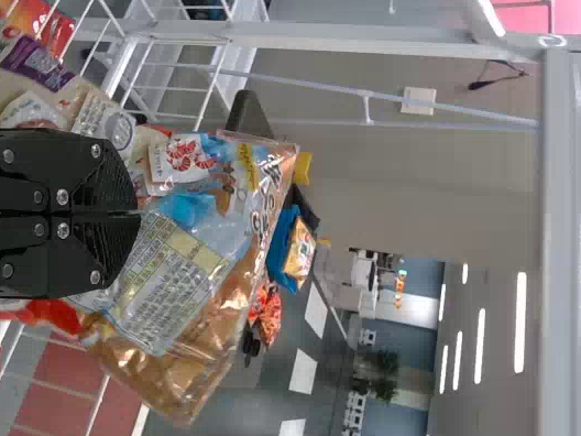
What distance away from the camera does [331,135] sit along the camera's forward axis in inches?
65.46

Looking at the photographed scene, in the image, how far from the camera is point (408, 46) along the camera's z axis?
1.059 feet

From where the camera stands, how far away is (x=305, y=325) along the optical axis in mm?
5767

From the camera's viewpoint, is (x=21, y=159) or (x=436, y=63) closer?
(x=21, y=159)

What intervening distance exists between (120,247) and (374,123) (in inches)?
57.32

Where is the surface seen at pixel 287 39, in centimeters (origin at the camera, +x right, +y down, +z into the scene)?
(-0.2, -14.4, 34.5)

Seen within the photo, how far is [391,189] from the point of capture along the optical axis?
1.614m

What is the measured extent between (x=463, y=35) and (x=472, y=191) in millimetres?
1287

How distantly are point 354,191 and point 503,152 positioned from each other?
53.4cm

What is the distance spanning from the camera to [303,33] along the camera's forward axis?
0.341 m

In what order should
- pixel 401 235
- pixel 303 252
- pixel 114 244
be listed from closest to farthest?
pixel 114 244, pixel 303 252, pixel 401 235

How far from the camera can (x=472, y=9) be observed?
28.2 centimetres

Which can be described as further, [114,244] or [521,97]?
[521,97]

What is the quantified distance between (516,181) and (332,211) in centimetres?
72.4

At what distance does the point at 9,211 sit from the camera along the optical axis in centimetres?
11.7

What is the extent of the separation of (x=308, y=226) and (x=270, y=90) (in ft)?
1.997

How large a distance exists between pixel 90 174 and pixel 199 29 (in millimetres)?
266

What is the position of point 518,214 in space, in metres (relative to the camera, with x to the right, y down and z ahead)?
(0.827, -0.014, 1.577)

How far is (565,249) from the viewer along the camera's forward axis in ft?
0.807

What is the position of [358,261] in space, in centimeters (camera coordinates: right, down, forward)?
(108.7, 70.1, 703.9)

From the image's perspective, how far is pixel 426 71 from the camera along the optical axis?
169.3 centimetres

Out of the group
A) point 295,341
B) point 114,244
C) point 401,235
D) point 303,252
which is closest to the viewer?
point 114,244

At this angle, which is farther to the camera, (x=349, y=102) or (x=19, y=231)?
(x=349, y=102)
